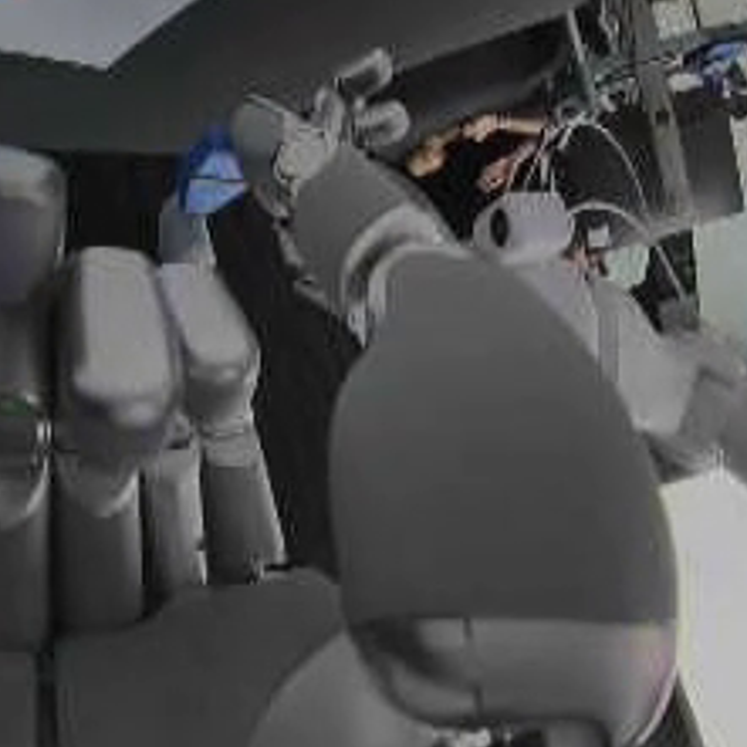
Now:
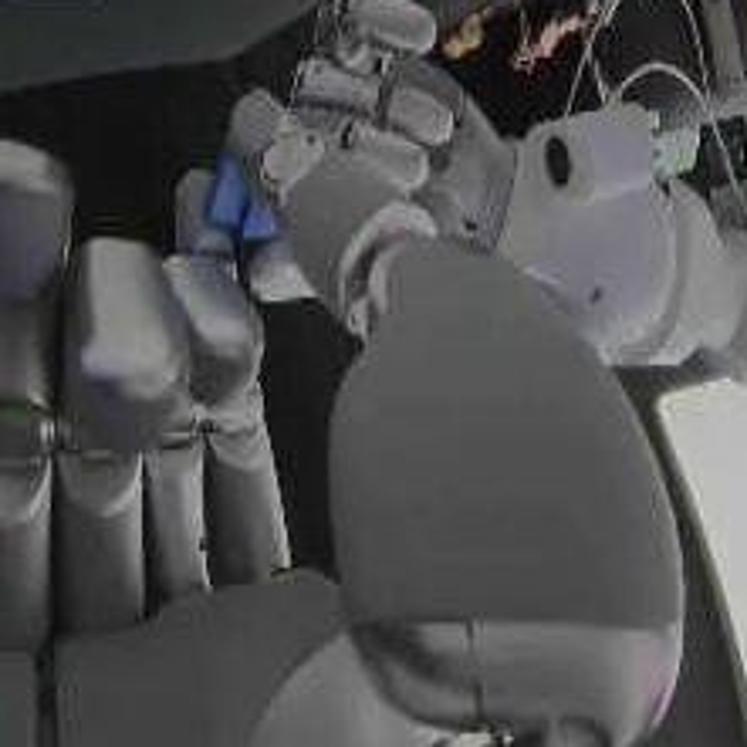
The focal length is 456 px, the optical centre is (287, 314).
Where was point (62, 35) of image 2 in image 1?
[67, 106]
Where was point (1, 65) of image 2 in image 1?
[7, 124]
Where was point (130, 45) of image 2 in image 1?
[124, 129]
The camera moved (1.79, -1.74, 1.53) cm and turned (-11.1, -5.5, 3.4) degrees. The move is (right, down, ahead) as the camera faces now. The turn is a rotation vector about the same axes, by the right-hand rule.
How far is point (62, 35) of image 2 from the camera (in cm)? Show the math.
In image 1: (67, 106)
Lens distortion: too large to triangulate
Depth ≈ 32.5 cm
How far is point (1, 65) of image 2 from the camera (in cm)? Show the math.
In image 1: (7, 124)
Lens distortion: too large to triangulate
Depth ≈ 30.7 cm
